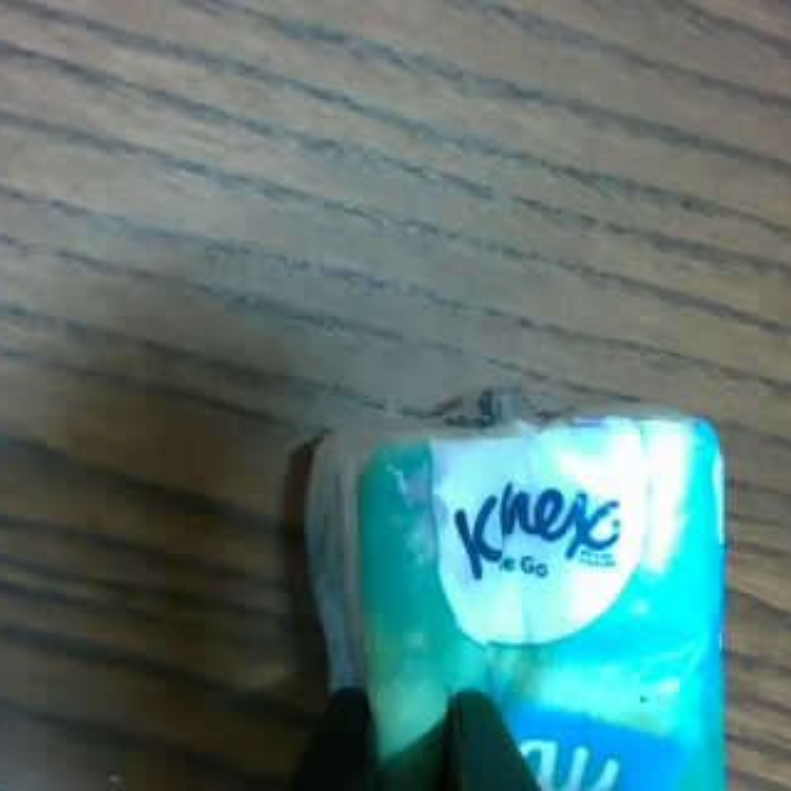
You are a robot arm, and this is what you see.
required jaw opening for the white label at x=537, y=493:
2.3 centimetres.
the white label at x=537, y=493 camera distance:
8.4 centimetres.
